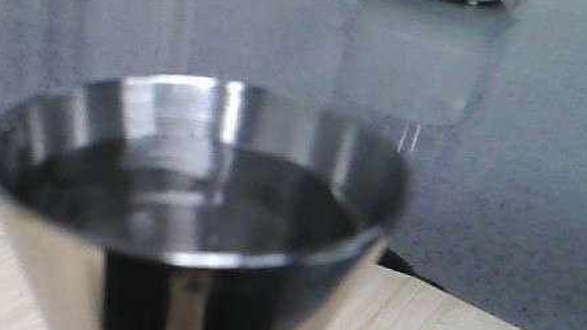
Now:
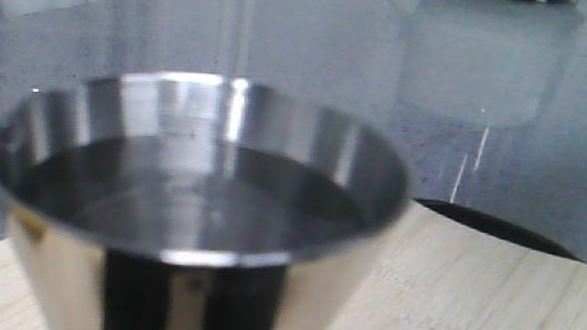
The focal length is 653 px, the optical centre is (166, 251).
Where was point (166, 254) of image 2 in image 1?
moved
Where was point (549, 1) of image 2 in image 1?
[479, 4]
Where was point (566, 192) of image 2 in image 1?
[440, 201]
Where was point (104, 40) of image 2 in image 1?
[29, 26]
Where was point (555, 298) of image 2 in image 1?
[385, 309]
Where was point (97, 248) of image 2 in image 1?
moved
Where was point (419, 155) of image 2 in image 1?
hidden
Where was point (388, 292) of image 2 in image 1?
hidden
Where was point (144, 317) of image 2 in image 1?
on the gripper
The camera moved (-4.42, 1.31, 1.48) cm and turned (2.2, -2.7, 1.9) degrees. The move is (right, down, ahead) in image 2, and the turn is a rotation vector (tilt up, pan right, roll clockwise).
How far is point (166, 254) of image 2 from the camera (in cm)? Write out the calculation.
Same point in image 1: it moved, so can't triangulate
Depth by eye: about 6.0 cm
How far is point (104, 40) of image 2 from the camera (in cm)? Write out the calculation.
Same point in image 1: (29, 26)
Lens distortion: small
Corrected for the turn = (29, 26) rotated by (-2.2, 2.7, -1.9) degrees = (56, 60)
Shift in x = 56 - 104 = -48 px
Pixels from centre = 56 - 166 = -110 px
Depth = (focal length * move right - pixels from centre * move ahead) / shift = (653 * (-4.42) - (-110) * 1.48) / (-48) = (-2886.26 - (-162.8)) / (-48) = -2723.46 / (-48) = 56.7 cm
